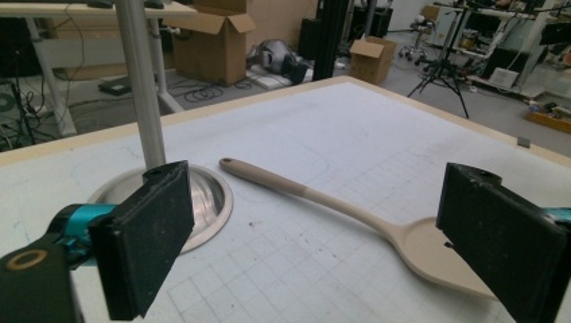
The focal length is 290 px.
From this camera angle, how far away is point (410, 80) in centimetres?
319.8

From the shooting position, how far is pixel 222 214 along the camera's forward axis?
0.31 meters

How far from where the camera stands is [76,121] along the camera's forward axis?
1.65 meters

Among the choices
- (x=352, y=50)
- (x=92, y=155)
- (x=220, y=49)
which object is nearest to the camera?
(x=92, y=155)

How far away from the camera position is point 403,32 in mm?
4655

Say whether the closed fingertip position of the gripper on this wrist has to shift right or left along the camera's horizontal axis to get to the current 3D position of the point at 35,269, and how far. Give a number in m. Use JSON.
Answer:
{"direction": "left", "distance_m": 0.053}

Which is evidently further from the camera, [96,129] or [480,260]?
[96,129]

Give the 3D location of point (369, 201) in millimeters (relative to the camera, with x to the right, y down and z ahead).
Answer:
(102, 48, 354)

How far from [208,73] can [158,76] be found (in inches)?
21.66

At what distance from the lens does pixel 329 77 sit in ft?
5.32

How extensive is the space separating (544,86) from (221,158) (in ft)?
14.09

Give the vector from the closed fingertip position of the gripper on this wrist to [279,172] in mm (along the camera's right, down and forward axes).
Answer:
(-18, 7, 269)

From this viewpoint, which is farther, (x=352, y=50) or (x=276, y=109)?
(x=352, y=50)

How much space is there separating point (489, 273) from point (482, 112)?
3.12 metres

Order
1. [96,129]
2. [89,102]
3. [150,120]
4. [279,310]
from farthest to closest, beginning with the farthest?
1. [89,102]
2. [96,129]
3. [150,120]
4. [279,310]

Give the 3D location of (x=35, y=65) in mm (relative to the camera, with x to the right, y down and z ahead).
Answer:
(-1795, -692, 2082)

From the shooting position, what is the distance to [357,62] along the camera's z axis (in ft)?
9.40

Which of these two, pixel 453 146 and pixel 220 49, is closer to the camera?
pixel 453 146

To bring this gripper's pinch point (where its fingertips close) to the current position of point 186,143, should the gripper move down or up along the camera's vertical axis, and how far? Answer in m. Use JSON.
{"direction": "up", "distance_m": 0.034}

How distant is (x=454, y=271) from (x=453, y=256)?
0.02m

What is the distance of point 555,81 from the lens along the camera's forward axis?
325.3 centimetres

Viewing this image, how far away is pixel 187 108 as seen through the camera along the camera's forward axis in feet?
6.46

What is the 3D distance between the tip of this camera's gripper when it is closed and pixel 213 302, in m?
0.17

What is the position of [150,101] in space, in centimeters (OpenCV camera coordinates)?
(-11.4, -5.0, 24.5)

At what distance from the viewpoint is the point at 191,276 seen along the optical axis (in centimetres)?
24.8

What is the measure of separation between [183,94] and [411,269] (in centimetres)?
214.6

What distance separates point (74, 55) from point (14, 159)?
1582 millimetres
